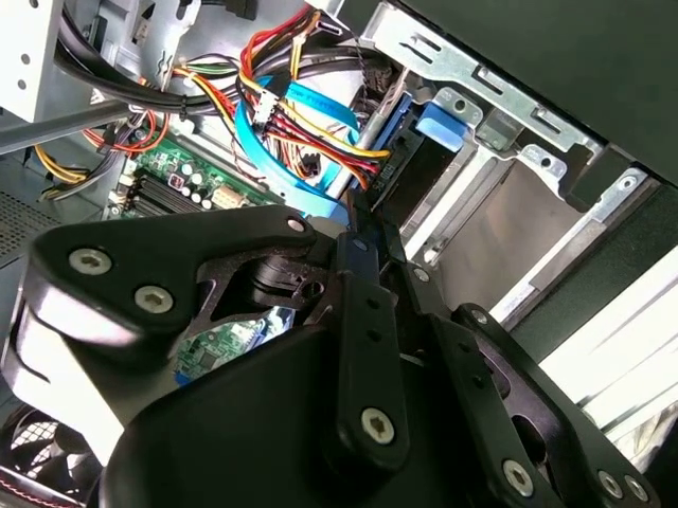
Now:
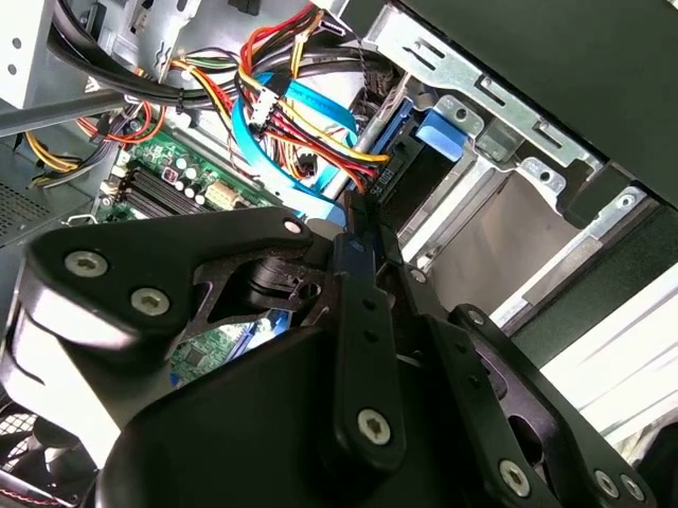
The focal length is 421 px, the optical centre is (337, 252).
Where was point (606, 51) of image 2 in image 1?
[600, 35]
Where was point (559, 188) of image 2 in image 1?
[561, 174]
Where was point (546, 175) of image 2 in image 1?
[546, 161]
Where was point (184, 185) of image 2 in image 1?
[191, 191]
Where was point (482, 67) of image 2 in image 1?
[478, 58]
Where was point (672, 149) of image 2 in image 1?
[670, 129]
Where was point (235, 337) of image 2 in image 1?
[247, 338]
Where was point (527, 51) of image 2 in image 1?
[521, 39]
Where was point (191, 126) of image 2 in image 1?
[194, 132]
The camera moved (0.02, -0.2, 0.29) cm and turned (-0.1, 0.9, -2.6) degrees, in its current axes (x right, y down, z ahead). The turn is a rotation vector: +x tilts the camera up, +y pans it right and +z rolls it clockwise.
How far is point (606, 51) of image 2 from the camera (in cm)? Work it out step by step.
Match in image 1: (600, 35)
Lens distortion: small
With the camera's turn undone = (600, 35) rotated by (0.1, -0.9, 2.6) degrees = (601, 48)
Parallax in x = 601 − 606 = -5 px, too small to triangulate
Depth ≈ 10.9 cm
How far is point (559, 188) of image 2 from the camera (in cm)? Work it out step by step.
Match in image 1: (561, 174)
Lens distortion: small
With the camera's turn undone = (561, 174) rotated by (0.1, -0.9, 2.6) degrees = (556, 184)
Parallax in y = 184 − 188 = -4 px, too small to triangulate
Depth ≈ 14.1 cm
